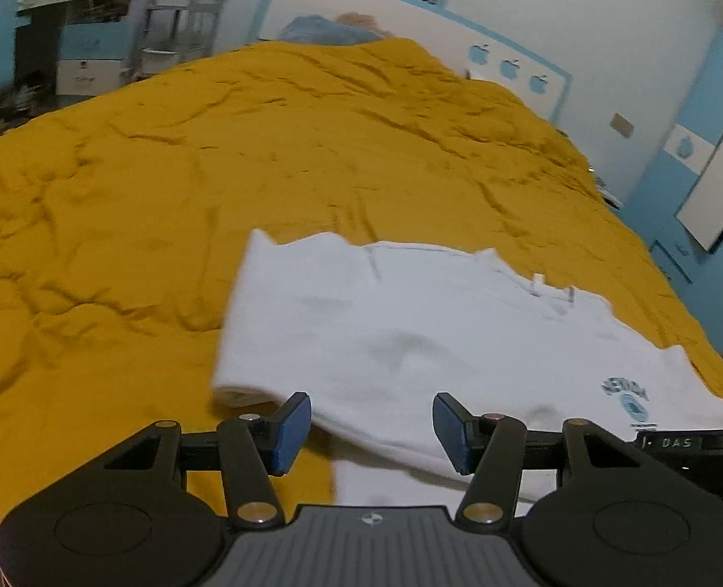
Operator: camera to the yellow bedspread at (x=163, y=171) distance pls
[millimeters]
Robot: 415
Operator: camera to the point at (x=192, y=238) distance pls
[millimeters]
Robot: 343
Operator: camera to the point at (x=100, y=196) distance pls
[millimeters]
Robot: 338
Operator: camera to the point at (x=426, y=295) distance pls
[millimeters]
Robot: 403
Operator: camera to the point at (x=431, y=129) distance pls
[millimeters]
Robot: 1087
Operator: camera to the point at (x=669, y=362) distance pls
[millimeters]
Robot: 476
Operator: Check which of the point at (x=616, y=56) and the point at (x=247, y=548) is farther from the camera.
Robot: point at (x=616, y=56)
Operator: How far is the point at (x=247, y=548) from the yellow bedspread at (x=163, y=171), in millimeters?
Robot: 470
